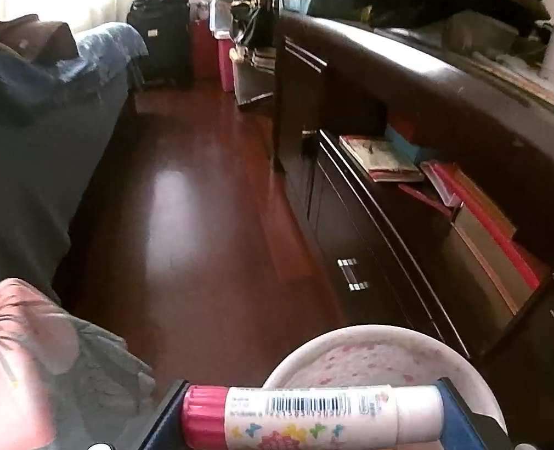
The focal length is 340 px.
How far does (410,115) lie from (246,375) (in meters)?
0.634

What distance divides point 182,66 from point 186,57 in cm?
7.5

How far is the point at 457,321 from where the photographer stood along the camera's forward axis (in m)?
0.364

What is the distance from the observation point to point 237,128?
1716 millimetres

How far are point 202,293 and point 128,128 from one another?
51.44 inches

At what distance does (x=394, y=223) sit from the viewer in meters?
0.513

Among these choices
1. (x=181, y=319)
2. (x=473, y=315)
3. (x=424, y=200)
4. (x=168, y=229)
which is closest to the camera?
(x=473, y=315)

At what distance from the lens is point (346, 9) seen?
0.592 metres

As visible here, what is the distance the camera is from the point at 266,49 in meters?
1.428

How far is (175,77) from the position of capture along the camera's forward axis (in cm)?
229.7

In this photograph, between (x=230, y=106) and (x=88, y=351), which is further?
(x=230, y=106)

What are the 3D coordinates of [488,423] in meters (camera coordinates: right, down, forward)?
(0.058, 0.052, 0.066)

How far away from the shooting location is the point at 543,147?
8.08 inches

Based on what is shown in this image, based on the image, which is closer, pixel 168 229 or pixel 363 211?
pixel 363 211

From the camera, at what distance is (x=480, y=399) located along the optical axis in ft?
0.741

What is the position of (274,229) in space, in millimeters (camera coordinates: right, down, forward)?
(-8, 15, 1107)

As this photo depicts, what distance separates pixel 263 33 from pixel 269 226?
2.921ft
